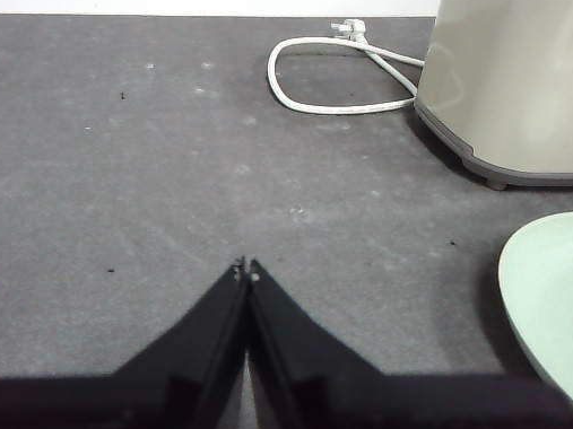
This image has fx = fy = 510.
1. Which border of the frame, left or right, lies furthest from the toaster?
Left
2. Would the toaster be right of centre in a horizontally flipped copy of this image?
No
